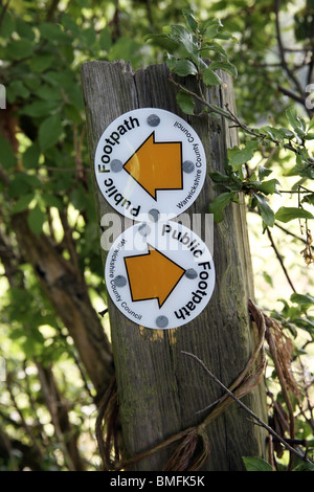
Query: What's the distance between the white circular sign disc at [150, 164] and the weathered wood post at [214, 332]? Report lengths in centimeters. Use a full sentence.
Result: A straight line from the white circular sign disc at [150, 164] to the weathered wood post at [214, 332] would be 12.1 cm long.
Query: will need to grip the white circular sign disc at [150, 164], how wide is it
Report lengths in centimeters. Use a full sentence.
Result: The physical width of the white circular sign disc at [150, 164] comes out to 7.6 cm.
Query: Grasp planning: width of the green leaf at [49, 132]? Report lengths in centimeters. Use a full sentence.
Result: The estimated width of the green leaf at [49, 132] is 2.0 cm.
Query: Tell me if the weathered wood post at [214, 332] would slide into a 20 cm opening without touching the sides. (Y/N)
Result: Y
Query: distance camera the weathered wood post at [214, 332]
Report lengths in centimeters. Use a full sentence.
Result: The camera's distance to the weathered wood post at [214, 332] comes out to 49.6 cm.
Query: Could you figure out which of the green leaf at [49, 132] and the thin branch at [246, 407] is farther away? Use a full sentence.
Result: Between the green leaf at [49, 132] and the thin branch at [246, 407], the object deeper in the scene is the green leaf.
